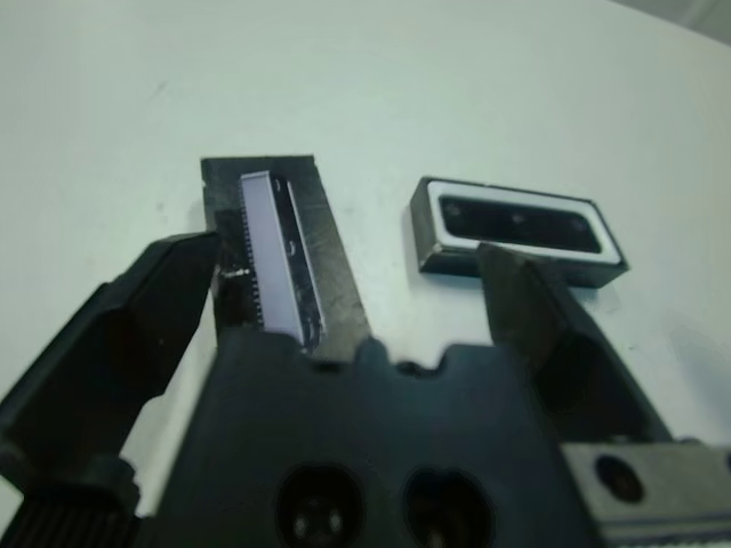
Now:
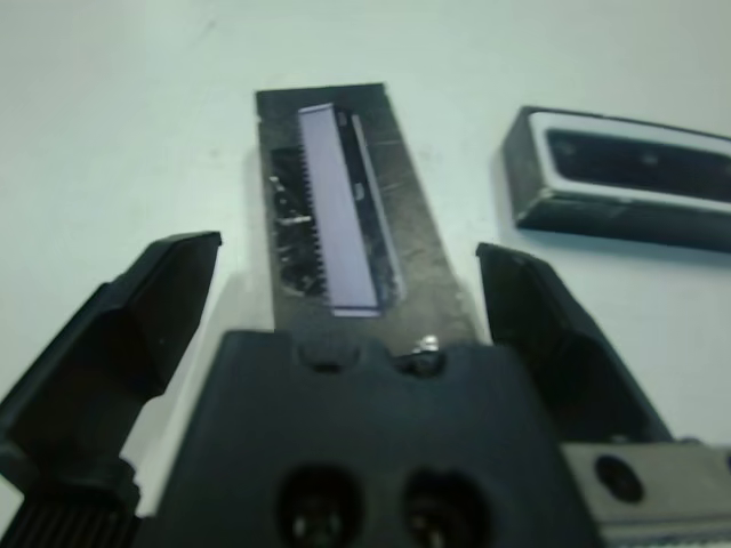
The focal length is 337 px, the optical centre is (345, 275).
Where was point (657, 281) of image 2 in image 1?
hidden
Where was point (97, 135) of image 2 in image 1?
[42, 190]
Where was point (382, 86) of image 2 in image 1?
[311, 157]
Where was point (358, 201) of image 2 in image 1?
[290, 256]
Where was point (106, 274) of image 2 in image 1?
[52, 325]
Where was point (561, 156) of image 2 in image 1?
[449, 218]
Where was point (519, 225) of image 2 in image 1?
[422, 270]
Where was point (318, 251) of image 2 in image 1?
[256, 300]
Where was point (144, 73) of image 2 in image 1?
[90, 132]
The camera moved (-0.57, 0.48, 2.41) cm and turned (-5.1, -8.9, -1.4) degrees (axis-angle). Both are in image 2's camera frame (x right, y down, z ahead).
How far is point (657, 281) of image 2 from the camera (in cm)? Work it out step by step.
Match in image 1: hidden, so can't triangulate
Depth by eye ≈ 13.3 cm
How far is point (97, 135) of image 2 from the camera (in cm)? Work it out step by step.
Match in image 1: (42, 190)
Lens distortion: small
Corrected for the turn = (42, 190) rotated by (5.1, 8.9, 1.4) degrees = (122, 163)
Disparity in y = 163 - 135 = 28 px
Pixels from centre = 163 - 275 = -112 px
Depth = (focal length * move down - pixels from centre * move ahead) / disparity = (337 * 0.48 - (-112) * 2.41) / 28 = (161.76 - (-269.92)) / 28 = 431.68 / 28 = 15.4 cm
